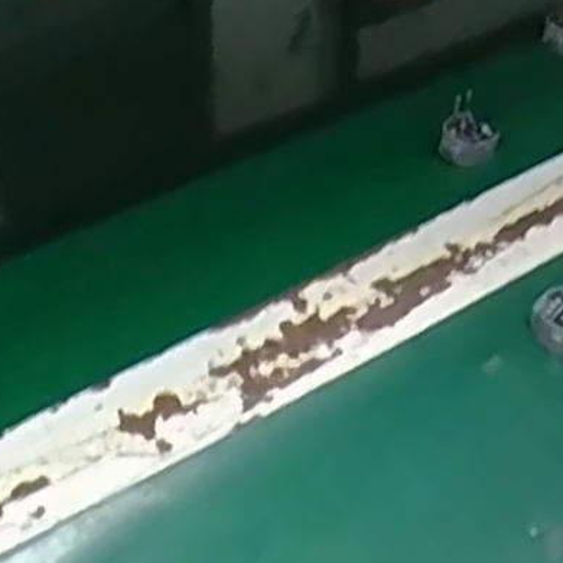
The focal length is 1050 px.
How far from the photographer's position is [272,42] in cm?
128.7

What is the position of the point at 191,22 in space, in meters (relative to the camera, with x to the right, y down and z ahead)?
(-0.073, -0.211, 0.854)

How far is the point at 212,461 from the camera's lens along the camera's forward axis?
1.213 ft

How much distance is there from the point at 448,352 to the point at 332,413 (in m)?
0.058

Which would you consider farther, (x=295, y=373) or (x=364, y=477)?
(x=295, y=373)

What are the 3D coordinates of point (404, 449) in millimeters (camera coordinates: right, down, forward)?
(44, 60, 380)

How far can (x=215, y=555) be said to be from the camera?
0.346 metres

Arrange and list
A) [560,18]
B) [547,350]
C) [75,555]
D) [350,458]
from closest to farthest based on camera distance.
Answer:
[75,555]
[350,458]
[547,350]
[560,18]

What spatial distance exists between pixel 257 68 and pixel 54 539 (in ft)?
3.332

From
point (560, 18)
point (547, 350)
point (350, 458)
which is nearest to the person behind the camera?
point (350, 458)

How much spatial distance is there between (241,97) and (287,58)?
0.248ft

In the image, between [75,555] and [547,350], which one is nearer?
[75,555]

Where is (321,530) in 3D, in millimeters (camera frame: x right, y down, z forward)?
(13, 84, 355)

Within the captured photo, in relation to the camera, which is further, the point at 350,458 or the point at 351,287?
the point at 351,287

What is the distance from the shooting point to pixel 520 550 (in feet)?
1.165

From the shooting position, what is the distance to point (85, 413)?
391 millimetres

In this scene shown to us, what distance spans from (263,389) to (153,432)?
45mm

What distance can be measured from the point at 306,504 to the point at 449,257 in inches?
5.71

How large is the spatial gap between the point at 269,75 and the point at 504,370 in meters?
0.945

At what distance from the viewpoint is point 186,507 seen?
355mm

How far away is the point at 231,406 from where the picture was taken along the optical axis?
39.4cm

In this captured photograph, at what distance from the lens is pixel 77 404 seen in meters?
0.394

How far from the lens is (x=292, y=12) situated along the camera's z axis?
4.084ft
